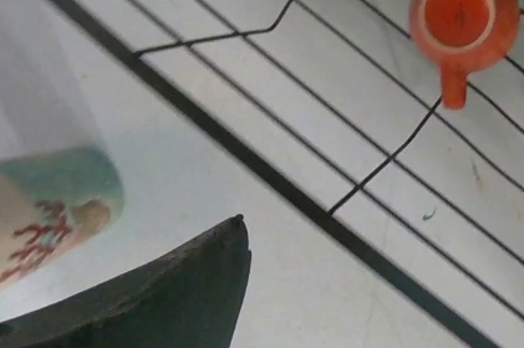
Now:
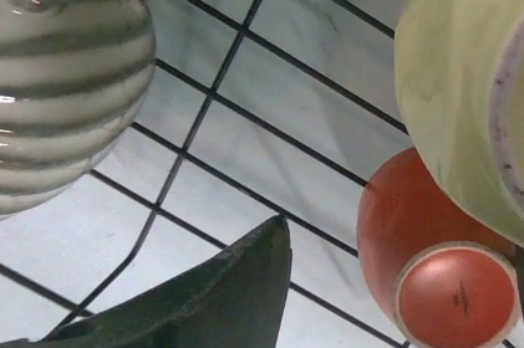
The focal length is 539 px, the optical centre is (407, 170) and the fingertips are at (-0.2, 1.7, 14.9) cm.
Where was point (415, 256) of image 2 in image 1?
out of view
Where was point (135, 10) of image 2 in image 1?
out of view
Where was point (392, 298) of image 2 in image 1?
[420, 9]
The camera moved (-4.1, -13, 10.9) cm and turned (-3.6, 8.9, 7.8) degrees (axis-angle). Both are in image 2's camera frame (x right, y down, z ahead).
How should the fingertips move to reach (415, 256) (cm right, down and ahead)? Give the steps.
Same point in image 1: out of view, so can't triangulate
Estimated depth: about 14.7 cm
Right of the camera = (x - centre x) * depth / focal length = (415 - 407) * 14.7 / 539 = 0.2 cm
Down from the camera = (y - centre y) * depth / focal length = (256 - 170) * 14.7 / 539 = 2.3 cm
From the fingertips = (right, down, depth) - fingertips = (0.2, 2.3, 14.7) - (-0.2, 1.7, 14.9) = (0.4, 0.6, -0.2) cm
Between the fingers? yes
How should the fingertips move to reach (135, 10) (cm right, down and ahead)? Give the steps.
Same point in image 1: out of view, so can't triangulate
Estimated depth: about 15.8 cm
Right of the camera: about -8.1 cm
Down from the camera: about -4.8 cm
From the fingertips = (right, down, depth) - fingertips = (-8.1, -4.8, 15.8) - (-0.2, 1.7, 14.9) = (-7.9, -6.5, 0.9) cm
Between the fingers? no
